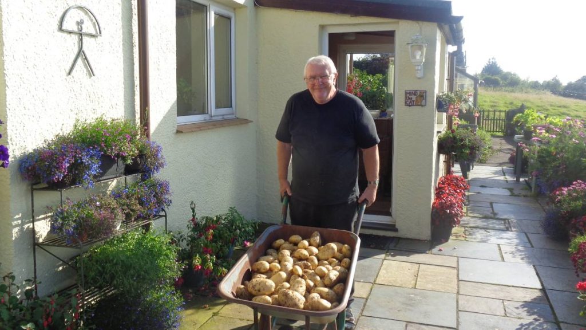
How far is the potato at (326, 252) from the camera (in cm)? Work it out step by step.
Edge pixels: (318, 251), (337, 251)
Real size ≈ 11.6 cm
Size in the image = 337 − 318 = 19 px
Focal length ≈ 520 px
Depth = focal length × real size / size in the image = 520 × 11.6 / 19 = 317.5 cm
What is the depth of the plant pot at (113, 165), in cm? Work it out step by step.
Edge pixels: (99, 167), (124, 167)
Real size ≈ 17.3 cm
Size in the image = 124 − 99 = 25 px
Depth = focal length × real size / size in the image = 520 × 17.3 / 25 = 359.8 cm
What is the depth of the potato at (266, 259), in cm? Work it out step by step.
Edge pixels: (259, 257), (274, 260)
Real size ≈ 9.2 cm
Size in the image = √((274 − 259)² + (260 − 257)²) = 15 px
Depth = focal length × real size / size in the image = 520 × 9.2 / 15 = 318.9 cm
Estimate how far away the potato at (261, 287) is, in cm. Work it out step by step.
Edge pixels: (247, 287), (275, 285)
Real size ≈ 15.1 cm
Size in the image = √((275 − 247)² + (287 − 285)²) = 28 px
Depth = focal length × real size / size in the image = 520 × 15.1 / 28 = 280.4 cm
